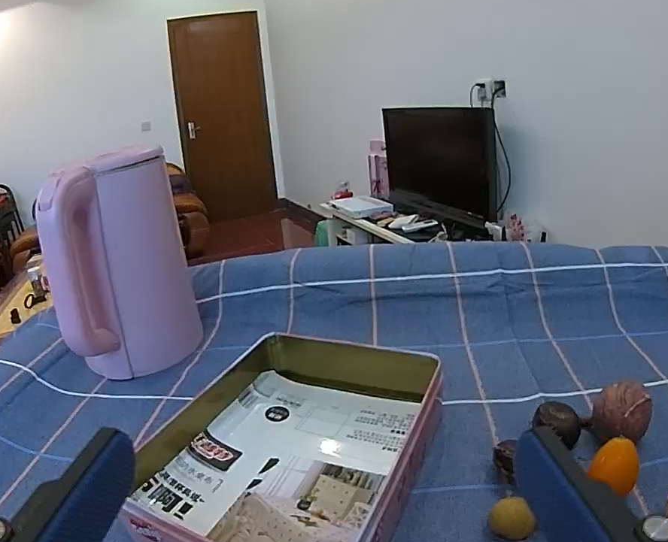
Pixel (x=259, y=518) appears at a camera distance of 24.9 centimetres.
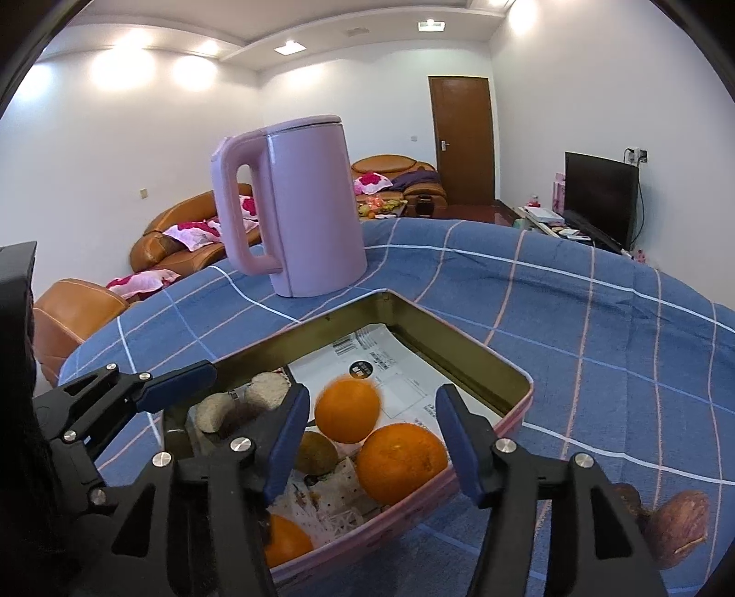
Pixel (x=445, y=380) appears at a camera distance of 20.1 centimetres.
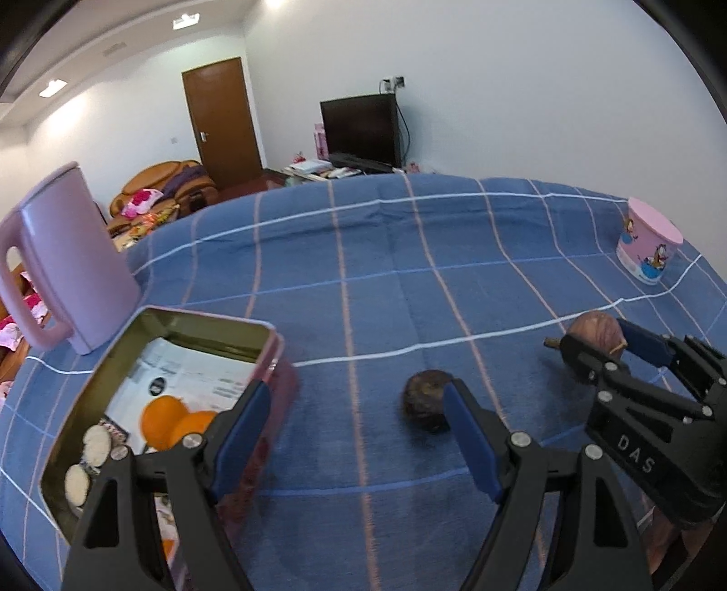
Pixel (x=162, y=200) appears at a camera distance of 239.8 centimetres.
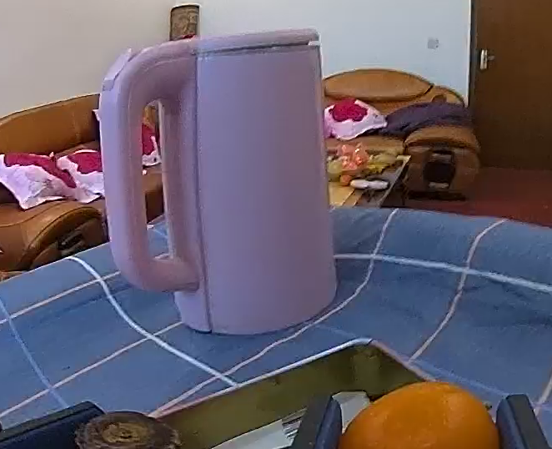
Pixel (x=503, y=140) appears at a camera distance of 394.2 centimetres.
